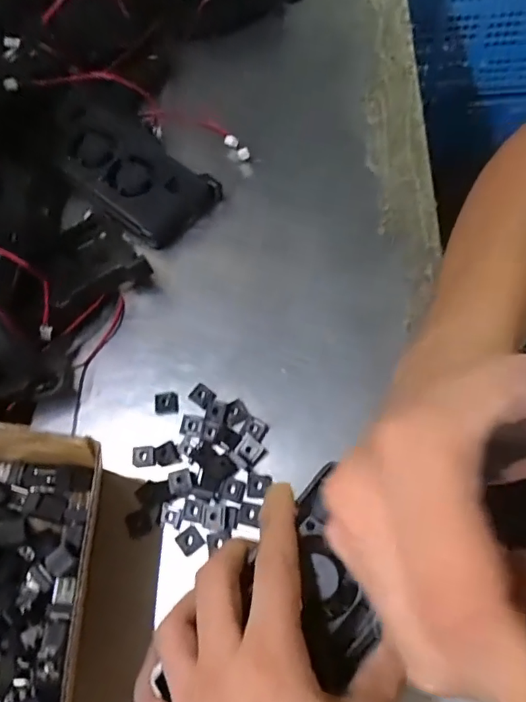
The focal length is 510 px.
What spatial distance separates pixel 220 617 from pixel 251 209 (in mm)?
279

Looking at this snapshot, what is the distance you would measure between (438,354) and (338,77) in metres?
0.336

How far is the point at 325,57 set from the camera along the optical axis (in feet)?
1.440

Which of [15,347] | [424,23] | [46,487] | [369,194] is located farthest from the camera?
[424,23]

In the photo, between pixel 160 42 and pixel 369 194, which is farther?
pixel 160 42

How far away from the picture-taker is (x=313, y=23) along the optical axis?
0.444 metres

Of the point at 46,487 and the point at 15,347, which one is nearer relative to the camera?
the point at 46,487

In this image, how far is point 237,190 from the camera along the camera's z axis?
39.2cm

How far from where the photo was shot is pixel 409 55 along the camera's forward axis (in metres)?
0.429

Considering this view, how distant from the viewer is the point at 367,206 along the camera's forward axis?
1.227 feet

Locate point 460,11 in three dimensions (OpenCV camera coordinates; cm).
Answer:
(36.0, -62.1, 98.4)

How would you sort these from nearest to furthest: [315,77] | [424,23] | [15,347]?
[15,347] → [315,77] → [424,23]

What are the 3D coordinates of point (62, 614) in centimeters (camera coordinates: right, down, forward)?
(-9.9, 13.0, 24.1)

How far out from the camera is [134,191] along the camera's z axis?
0.374 metres

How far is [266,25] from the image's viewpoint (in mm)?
450

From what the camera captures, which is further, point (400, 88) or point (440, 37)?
point (440, 37)

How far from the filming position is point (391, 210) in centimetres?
36.7

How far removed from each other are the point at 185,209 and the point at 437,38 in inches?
35.12

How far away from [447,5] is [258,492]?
41.37 inches

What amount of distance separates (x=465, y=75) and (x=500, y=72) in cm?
6.2

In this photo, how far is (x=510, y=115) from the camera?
3.486 feet

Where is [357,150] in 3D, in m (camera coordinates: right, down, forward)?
(0.070, -0.150, 0.394)

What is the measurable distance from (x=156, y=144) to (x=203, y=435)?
225mm
